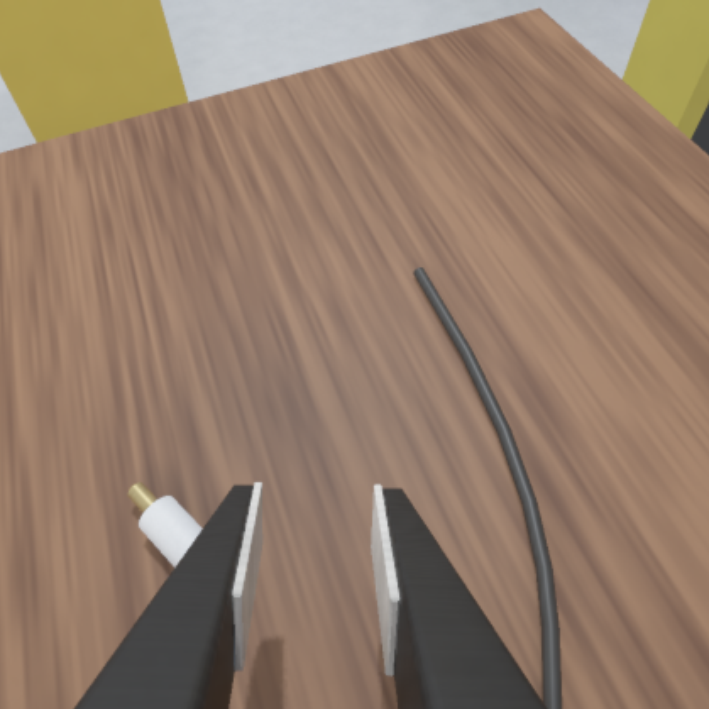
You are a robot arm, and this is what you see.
Operator: Would the plug remain out ahead of the end effector after it moves 1.1 cm forward?
Robot: yep
Operator: How far is the point at column 26, row 373 from where the fingertips are? Reply in plain English.
Robot: 13.1 cm away.
Operator: To get my fingers lined up with the plug, which way and how far do I move sideways? Reply in plain English.
Robot: Roughly 4.2 cm to the left.
Operator: What left-right shift would put the TCP in line with the point at column 544, row 90? Reply in plain English.
Robot: 10.1 cm to the right to line up with the point at column 544, row 90.
Operator: how far forward must the claw go to be level with the point at column 544, row 90
Reply in plain English.
Robot: Approx. 18.6 cm.
Operator: need the TCP aimed at the plug, camera frame up or down? Reply in plain English.
Robot: That's a move down.
